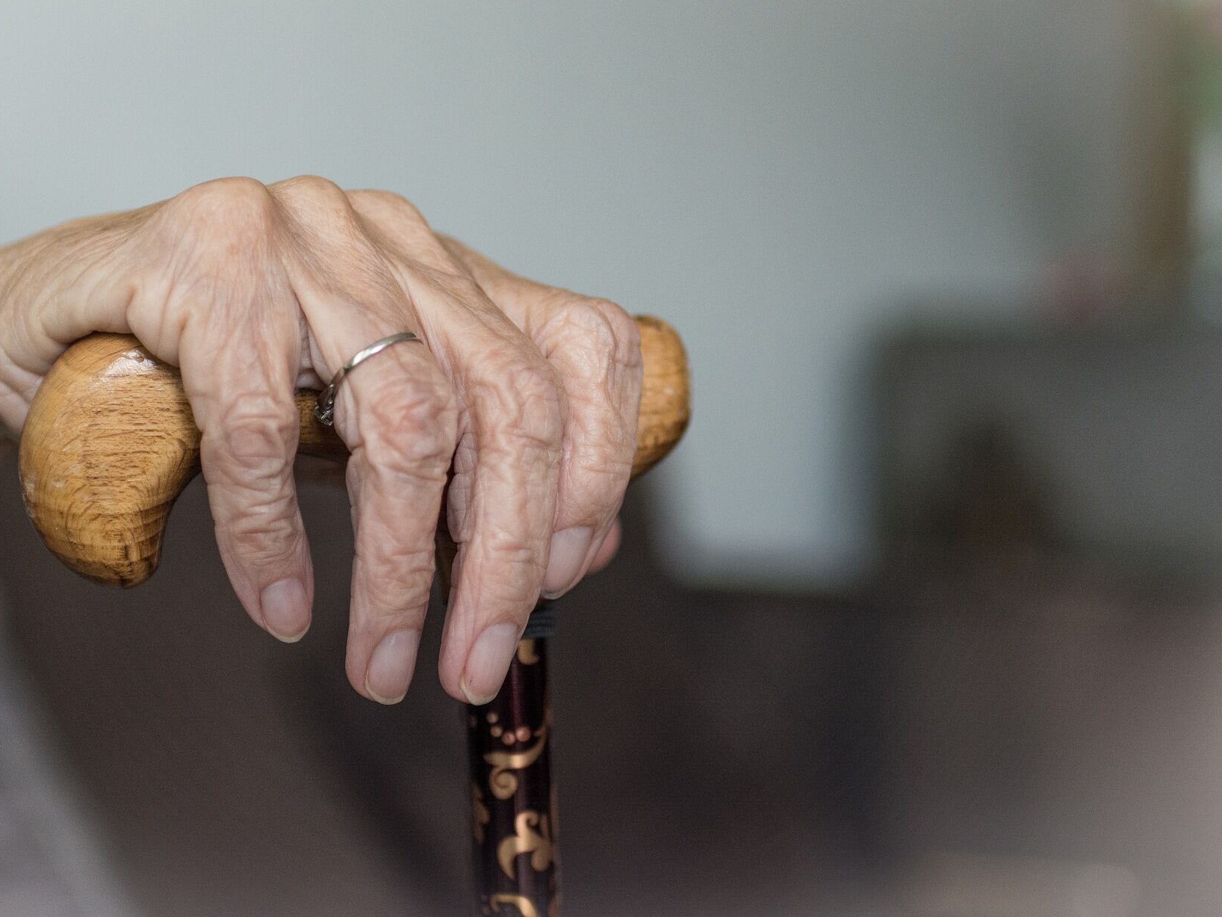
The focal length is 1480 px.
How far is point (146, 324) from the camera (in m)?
0.236
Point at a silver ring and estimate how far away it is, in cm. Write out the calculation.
Location: (348, 368)
Edges: (315, 412), (411, 332)
Apparent span = sqrt((411 - 315)^2 + (412 - 332)^2) = 125 px
True span: about 2.1 cm
Distance from the camera = focal length * true span / apparent span = 1480 * 2.1 / 125 = 24.9 cm
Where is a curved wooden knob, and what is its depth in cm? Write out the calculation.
Location: (153, 448)
Edges: (21, 471), (686, 385)
Apparent span = sqrt((686 - 21)^2 + (471 - 385)^2) = 671 px
True span: about 10.5 cm
Distance from the camera = focal length * true span / apparent span = 1480 * 10.5 / 671 = 23.2 cm
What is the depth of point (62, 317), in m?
0.251
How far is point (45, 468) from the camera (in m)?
0.227
